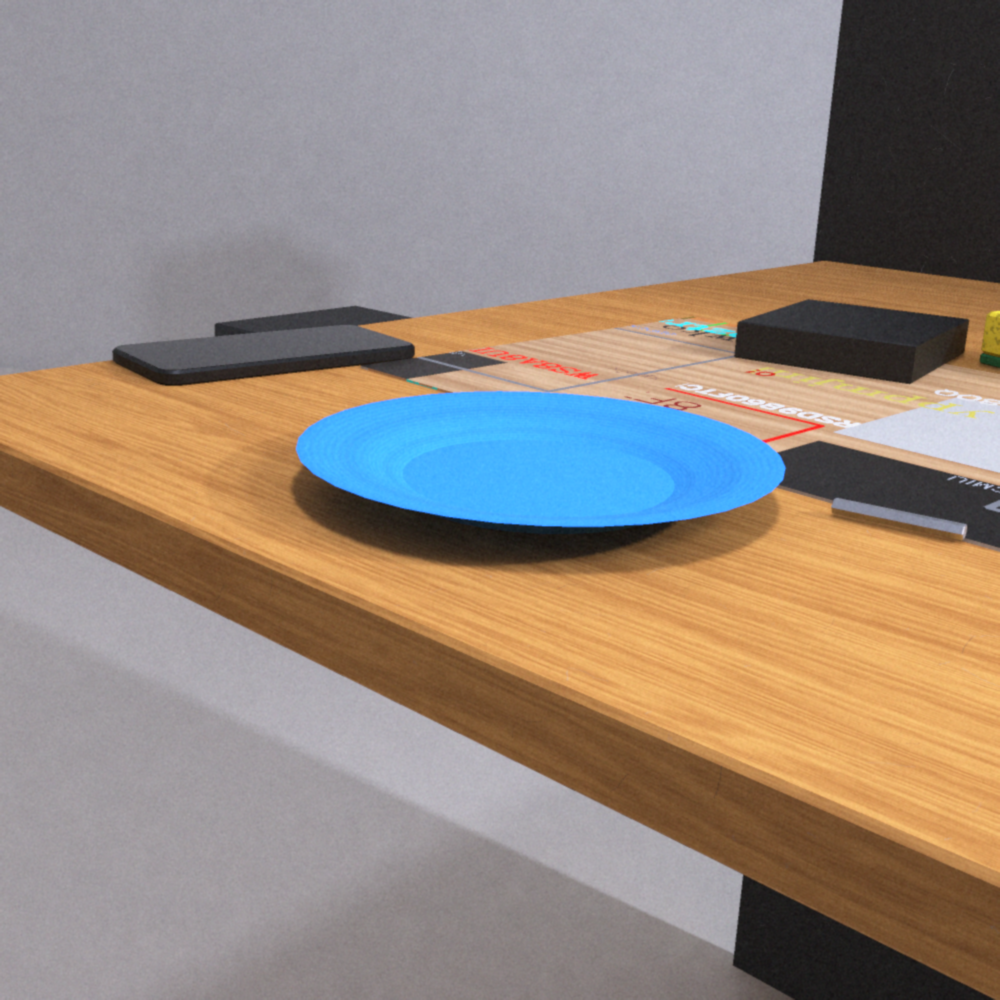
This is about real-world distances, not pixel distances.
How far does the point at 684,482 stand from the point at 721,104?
3294 mm

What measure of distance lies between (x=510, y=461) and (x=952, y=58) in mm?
806

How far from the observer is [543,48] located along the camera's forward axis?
359.9 cm

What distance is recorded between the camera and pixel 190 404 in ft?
1.937

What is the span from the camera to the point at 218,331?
9.568 feet

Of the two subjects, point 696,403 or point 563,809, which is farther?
point 563,809

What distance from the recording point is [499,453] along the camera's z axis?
20.14 inches

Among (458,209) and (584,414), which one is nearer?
(584,414)

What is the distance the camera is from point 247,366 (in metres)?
0.643

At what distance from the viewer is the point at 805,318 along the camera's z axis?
751mm

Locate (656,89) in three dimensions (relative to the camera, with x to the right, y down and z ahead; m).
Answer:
(0.442, -1.159, 3.561)

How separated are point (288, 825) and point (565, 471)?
1.355m

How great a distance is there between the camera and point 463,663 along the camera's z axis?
34.8 cm

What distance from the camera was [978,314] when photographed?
940 mm

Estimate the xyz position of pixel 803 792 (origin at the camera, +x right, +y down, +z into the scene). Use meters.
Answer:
(0.068, 0.065, 0.281)

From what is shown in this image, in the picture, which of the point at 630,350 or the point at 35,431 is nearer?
the point at 35,431

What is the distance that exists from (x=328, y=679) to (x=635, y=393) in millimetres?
1597
